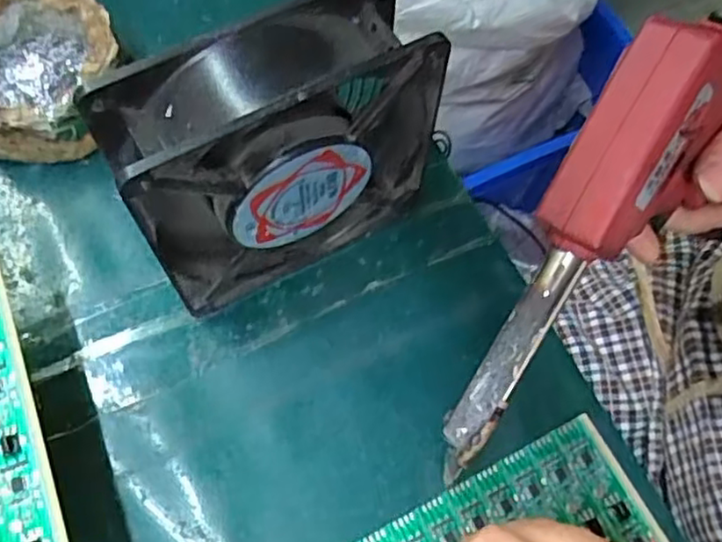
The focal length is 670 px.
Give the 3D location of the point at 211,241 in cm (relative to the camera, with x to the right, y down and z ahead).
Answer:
(-6.5, -1.3, 29.5)

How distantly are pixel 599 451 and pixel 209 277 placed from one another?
18.3cm

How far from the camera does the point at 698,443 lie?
14.39 inches

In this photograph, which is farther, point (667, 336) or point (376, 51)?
point (667, 336)

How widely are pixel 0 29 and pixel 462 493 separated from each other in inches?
12.45

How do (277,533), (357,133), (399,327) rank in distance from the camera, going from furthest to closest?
(399,327) > (277,533) > (357,133)

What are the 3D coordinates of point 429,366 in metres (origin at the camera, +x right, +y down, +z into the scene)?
(0.031, 0.043, 0.303)

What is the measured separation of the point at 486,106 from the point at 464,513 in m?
0.734

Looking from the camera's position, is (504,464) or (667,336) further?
(667,336)

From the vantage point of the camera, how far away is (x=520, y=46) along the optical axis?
852mm

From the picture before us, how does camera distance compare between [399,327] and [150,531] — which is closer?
[150,531]

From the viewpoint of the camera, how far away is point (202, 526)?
273 mm

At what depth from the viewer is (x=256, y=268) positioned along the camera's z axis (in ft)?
1.021

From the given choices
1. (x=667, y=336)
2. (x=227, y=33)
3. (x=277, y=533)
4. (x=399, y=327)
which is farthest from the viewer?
(x=667, y=336)

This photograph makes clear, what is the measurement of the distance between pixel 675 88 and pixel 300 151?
0.126m

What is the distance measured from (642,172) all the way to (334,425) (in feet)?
0.525

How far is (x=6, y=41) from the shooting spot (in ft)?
1.143

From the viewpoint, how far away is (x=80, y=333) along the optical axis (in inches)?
11.89

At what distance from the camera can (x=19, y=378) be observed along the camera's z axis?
0.819ft

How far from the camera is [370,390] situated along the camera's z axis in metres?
0.295

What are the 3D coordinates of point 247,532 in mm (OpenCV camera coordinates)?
(-46, 106, 273)

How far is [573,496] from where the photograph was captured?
0.281 metres

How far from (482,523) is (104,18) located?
0.936ft
